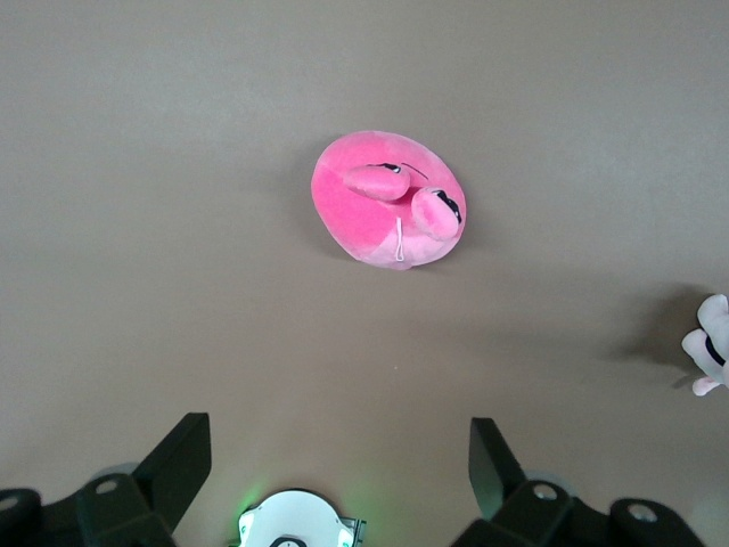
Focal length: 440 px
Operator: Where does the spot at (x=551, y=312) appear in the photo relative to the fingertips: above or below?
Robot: above
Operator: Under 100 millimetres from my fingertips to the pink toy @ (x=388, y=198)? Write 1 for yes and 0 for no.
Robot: 0
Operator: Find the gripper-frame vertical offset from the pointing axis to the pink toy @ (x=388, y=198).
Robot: up 115 millimetres
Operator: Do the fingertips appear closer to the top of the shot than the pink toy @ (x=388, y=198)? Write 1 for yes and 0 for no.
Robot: 0
